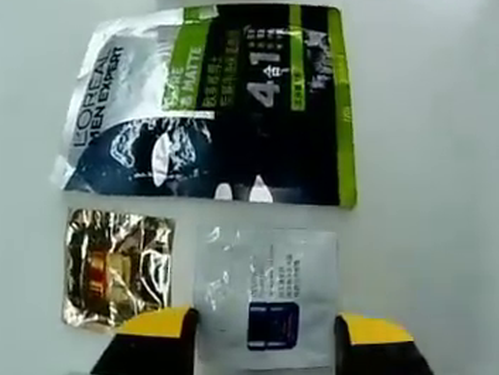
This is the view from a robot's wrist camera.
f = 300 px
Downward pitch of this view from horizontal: 78 degrees
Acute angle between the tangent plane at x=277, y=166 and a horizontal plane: 3 degrees
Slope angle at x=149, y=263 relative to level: 2 degrees
